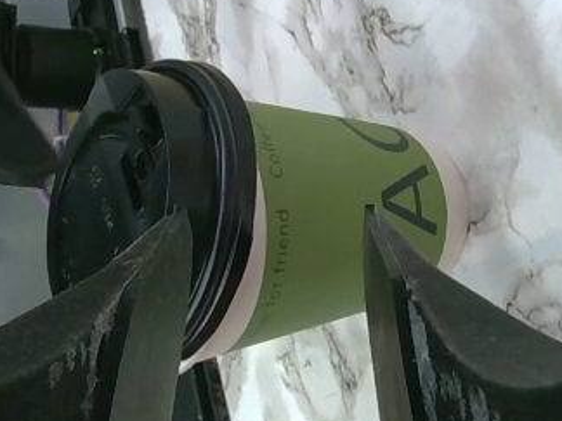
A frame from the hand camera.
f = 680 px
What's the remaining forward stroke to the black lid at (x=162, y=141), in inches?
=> 1.2
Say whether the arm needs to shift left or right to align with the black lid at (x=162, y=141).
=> left
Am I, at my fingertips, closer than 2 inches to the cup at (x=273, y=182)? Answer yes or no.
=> Yes.
